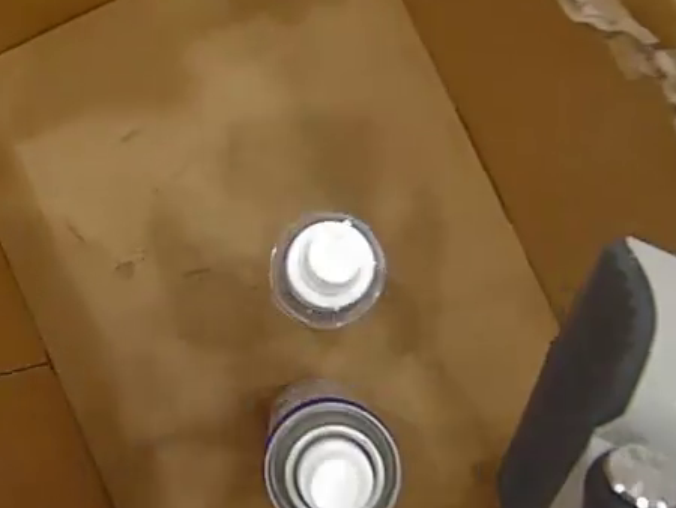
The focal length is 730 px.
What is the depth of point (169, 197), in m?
0.333
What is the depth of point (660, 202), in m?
0.202
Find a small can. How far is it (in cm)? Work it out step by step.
Pixel: (332, 469)
Endpoints: (266, 451), (400, 473)
Apparent span = √((400 - 266)² + (473 - 451)²) = 136 px
Physical span ≈ 4.2 cm
Depth = focal length × physical span / apparent span = 730 × 4.2 / 136 = 22.5 cm
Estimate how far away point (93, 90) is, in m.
0.339
